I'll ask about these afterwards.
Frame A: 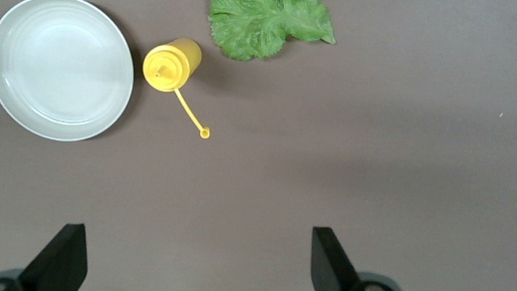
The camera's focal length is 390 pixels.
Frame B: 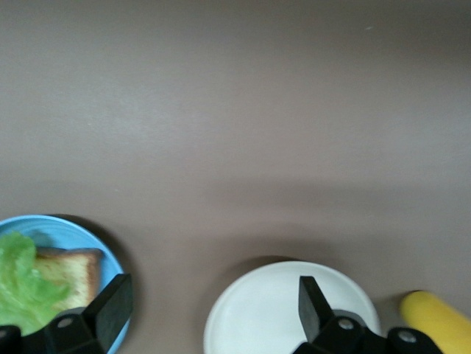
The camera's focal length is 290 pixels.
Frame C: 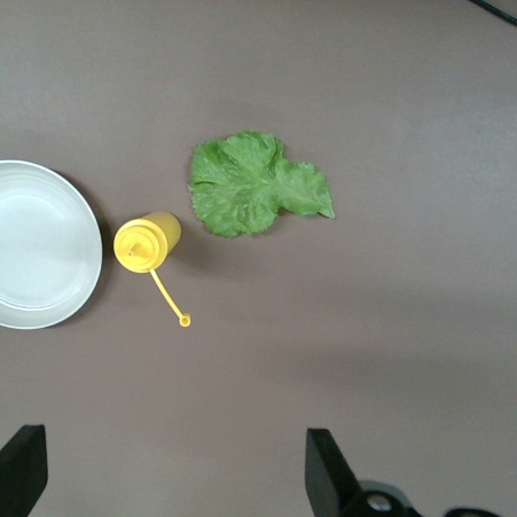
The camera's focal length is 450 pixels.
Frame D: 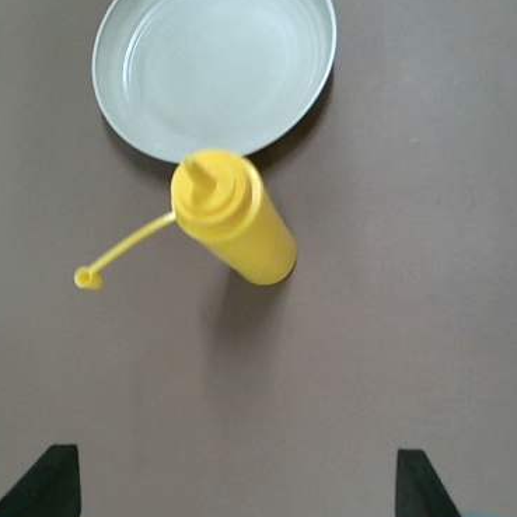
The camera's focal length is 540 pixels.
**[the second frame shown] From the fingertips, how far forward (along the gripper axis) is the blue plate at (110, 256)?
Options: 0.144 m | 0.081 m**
0.144 m

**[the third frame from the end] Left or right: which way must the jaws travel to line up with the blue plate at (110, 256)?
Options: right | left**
left

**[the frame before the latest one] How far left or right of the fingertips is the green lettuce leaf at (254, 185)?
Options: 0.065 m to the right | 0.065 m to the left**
0.065 m to the right

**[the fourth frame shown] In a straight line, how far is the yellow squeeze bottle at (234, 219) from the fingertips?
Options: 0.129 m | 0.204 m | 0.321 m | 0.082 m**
0.129 m

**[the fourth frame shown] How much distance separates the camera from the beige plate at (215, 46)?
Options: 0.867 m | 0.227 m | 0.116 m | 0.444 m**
0.444 m

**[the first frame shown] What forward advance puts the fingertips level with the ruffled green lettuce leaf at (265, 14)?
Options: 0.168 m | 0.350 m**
0.350 m

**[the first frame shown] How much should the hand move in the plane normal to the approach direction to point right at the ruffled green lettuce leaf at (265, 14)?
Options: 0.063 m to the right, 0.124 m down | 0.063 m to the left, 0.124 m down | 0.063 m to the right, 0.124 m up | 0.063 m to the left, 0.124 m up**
0.063 m to the right, 0.124 m up

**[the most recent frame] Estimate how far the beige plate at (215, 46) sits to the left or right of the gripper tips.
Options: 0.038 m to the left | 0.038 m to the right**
0.038 m to the left

